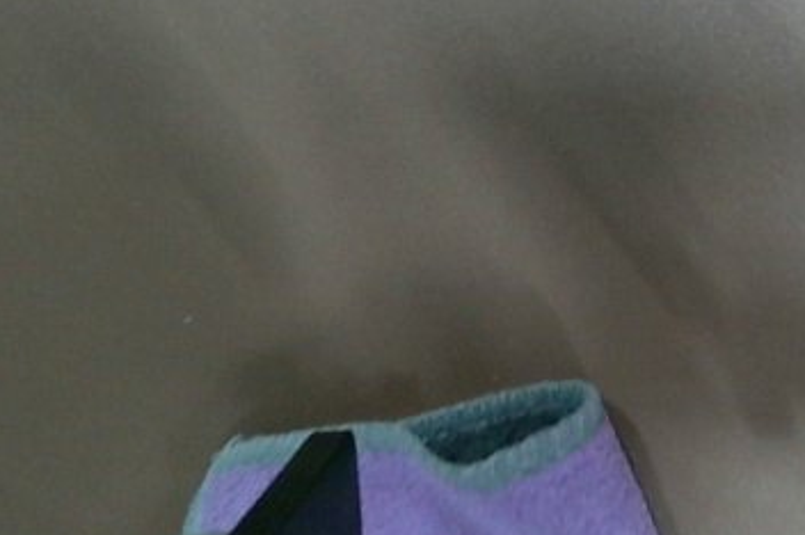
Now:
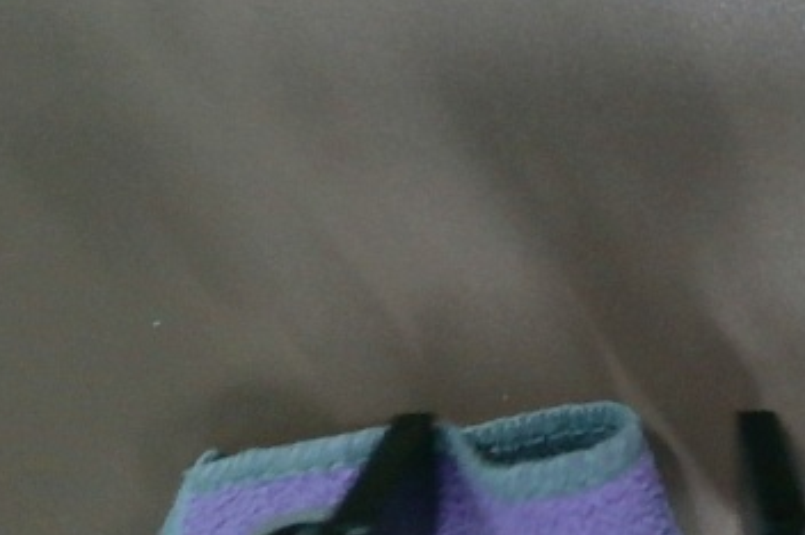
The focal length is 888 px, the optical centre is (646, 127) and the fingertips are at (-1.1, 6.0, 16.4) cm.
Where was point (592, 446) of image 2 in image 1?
[557, 423]
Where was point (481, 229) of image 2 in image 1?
[488, 218]
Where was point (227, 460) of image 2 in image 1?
[241, 445]
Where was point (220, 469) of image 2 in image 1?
[235, 453]
